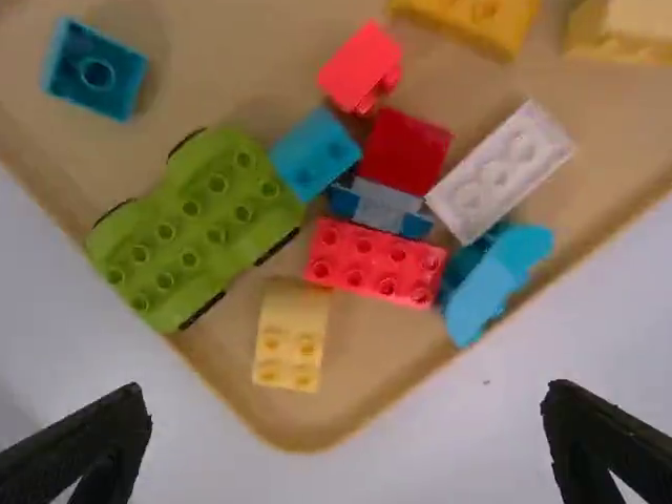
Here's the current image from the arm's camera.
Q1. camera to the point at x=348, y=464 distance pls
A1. The z-distance from the camera to the point at x=348, y=464 is 228 mm.

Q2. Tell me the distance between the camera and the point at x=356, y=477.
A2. Along the camera's viewing axis, the point at x=356, y=477 is 230 mm out.

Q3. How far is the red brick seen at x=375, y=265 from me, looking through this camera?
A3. The z-distance from the camera to the red brick seen at x=375, y=265 is 195 mm.

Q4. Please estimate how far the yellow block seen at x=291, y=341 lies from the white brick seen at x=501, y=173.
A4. The yellow block seen at x=291, y=341 and the white brick seen at x=501, y=173 are 124 mm apart.

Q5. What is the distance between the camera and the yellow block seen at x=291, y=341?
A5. The yellow block seen at x=291, y=341 lies at roughly 195 mm from the camera.

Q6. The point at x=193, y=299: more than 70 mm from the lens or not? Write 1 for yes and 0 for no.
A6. 1

